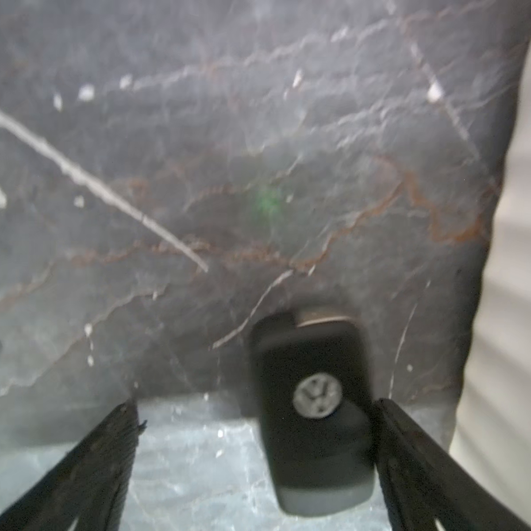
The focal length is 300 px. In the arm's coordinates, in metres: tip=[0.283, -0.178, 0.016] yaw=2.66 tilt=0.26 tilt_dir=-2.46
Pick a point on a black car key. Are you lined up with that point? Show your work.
Black car key: at (313, 413)
Where the gripper would land: (254, 422)
Error right in the image ~ 0.015 m
Error up in the image ~ 0.011 m
Image right, in the arm's axes = (cos(yaw), sin(yaw)) = (cos(2.66), sin(2.66)) = (-0.886, 0.463)
Image up, in the arm's axes = (-sin(yaw), cos(yaw)) = (-0.463, -0.886)
Move = error right * image right + error up * image up = 0.015 * (-0.886, 0.463) + 0.011 * (-0.463, -0.886) = (-0.018, -0.003) m
Goal = tip + move = (0.283, -0.178) + (-0.018, -0.003) = (0.265, -0.181) m
Length of the move = sqrt((-0.018)**2 + (-0.003)**2) = 0.018 m
Lined up (within 0.02 m)? 0.018 < 0.02, so yes
